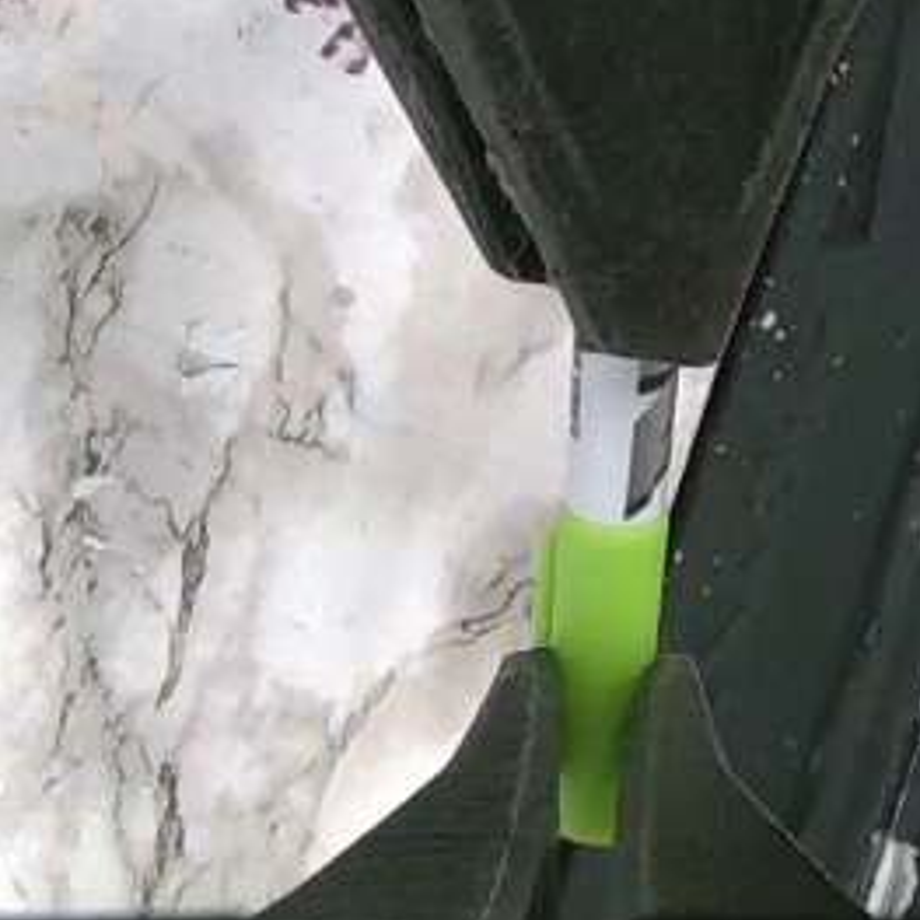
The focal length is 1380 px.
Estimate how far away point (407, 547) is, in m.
0.248
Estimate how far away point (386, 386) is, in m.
0.247
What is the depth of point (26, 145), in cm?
22.9
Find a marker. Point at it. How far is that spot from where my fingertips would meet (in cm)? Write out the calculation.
Where the fingertips would meet: at (606, 684), depth ≈ 14.9 cm
Marker: at (599, 582), depth ≈ 13.6 cm
Ahead = object depth − fingertip depth = 13.6 − 14.9 = -1.3 cm
Right of the fingertips ≈ 0.0 cm
Down from the fingertips ≈ -1.2 cm
Total distance = √(ahead² + right² + down²) = √((-1.3)² + 0.0² + (-1.2)²) = 1.8 cm
